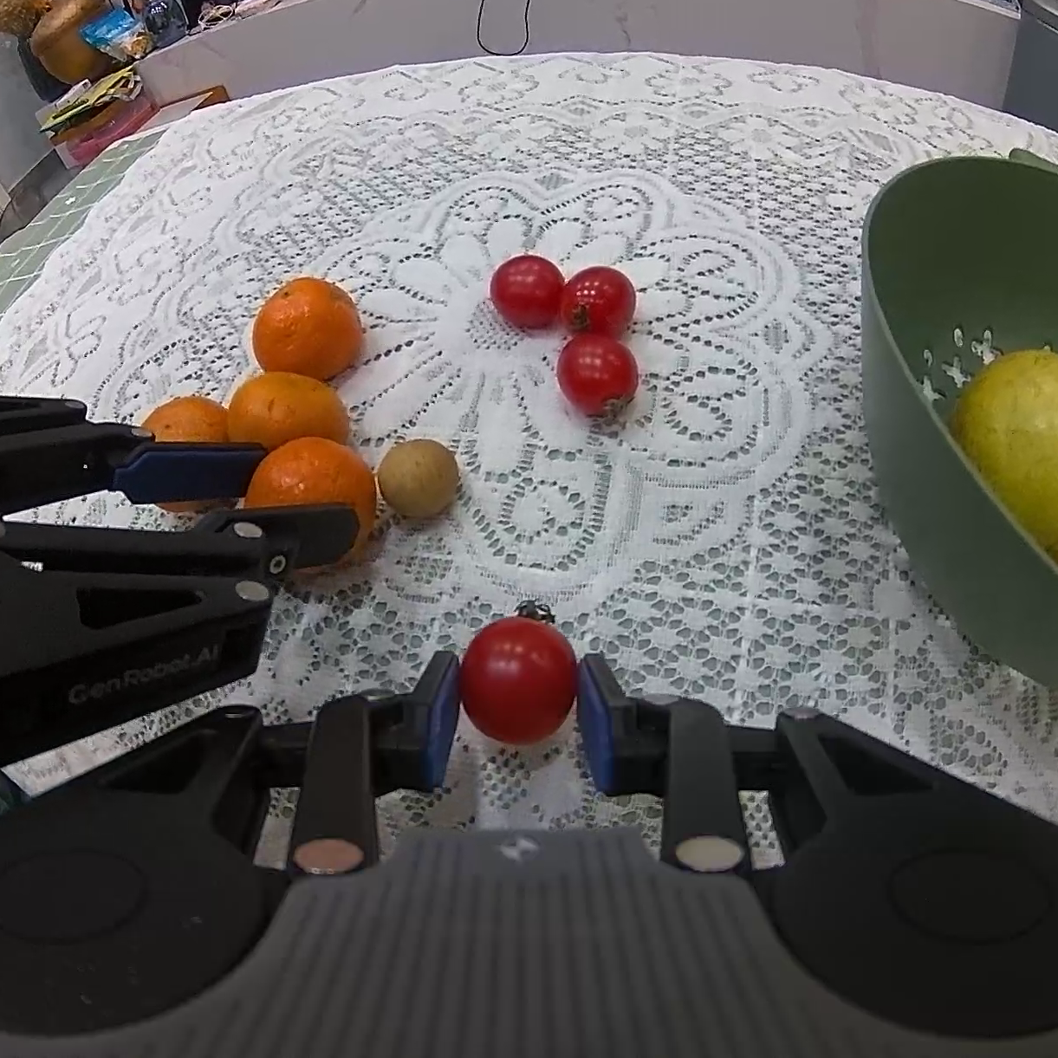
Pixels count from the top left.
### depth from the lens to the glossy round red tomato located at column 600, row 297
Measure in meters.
Maybe 0.229 m.

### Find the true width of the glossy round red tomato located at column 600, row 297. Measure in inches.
I'd estimate 1.1 in.

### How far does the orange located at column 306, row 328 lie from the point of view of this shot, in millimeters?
Roughly 241 mm.

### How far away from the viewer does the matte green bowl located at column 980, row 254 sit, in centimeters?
The matte green bowl located at column 980, row 254 sits about 18.8 cm away.

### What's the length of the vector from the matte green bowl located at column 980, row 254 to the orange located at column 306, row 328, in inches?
10.6 in or so.

